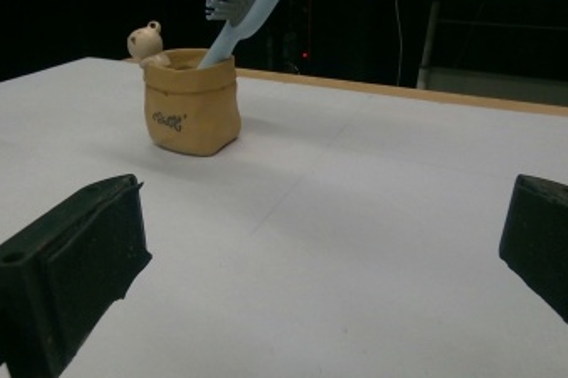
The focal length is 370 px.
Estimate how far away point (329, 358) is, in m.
0.158
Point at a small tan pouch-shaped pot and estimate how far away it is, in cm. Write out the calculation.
Position in the image: (193, 122)
Endpoints: (144, 102), (235, 102)
Apparent size = 235 - 144 = 91 px
Real size ≈ 7.7 cm
Depth = focal length * real size / apparent size = 370 * 7.7 / 91 = 31.3 cm
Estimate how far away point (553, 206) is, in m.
0.077
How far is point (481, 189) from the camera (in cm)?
26.3
